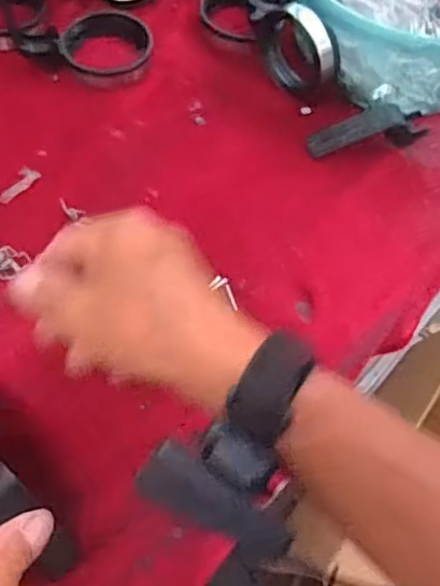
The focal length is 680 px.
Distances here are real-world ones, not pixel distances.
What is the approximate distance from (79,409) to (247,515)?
0.15m

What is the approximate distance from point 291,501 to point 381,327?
215mm

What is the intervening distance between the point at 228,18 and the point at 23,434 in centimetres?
39.8

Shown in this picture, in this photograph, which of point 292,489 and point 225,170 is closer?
point 292,489

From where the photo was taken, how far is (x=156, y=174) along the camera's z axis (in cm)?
50.7

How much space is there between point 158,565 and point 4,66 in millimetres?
404

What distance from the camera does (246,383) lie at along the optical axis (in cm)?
29.7

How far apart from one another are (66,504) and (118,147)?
27.3 centimetres

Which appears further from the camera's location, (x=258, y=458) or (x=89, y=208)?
(x=89, y=208)

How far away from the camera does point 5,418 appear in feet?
1.26

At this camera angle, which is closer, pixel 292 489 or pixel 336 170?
pixel 292 489

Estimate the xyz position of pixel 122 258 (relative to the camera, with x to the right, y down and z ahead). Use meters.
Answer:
(-0.049, -0.017, 0.333)

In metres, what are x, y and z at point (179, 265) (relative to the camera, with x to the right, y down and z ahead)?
(-0.020, -0.014, 0.331)

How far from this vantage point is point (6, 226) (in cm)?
46.6

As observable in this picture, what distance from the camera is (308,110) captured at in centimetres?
55.3

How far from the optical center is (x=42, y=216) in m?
0.47

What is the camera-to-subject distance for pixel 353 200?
51.0cm

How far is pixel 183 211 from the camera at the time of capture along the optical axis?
0.49 meters

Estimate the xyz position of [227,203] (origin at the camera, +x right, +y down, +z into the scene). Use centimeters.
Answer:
(0.5, -6.5, 49.9)

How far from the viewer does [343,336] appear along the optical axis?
0.45 metres

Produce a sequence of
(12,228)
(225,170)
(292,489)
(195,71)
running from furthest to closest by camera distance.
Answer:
(195,71) > (225,170) > (12,228) > (292,489)

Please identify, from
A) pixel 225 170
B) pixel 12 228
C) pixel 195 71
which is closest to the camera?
pixel 12 228

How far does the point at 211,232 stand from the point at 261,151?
0.09 meters
